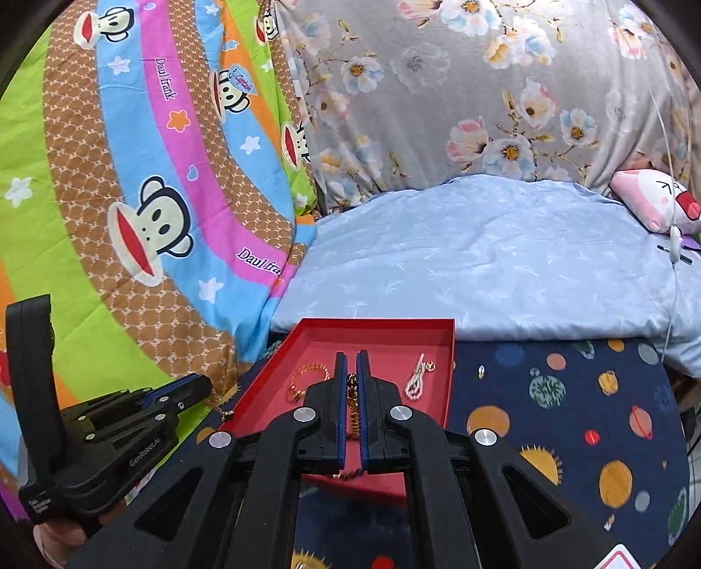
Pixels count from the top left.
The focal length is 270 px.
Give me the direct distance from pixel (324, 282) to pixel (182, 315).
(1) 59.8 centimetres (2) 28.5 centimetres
2
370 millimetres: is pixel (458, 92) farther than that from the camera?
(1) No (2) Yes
2
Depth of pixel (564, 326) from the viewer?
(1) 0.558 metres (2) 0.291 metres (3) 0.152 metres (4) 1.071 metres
2
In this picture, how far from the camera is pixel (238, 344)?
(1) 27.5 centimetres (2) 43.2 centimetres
2
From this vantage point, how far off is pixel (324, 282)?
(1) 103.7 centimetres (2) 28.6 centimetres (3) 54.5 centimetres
3
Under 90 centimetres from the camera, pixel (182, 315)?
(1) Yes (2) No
1
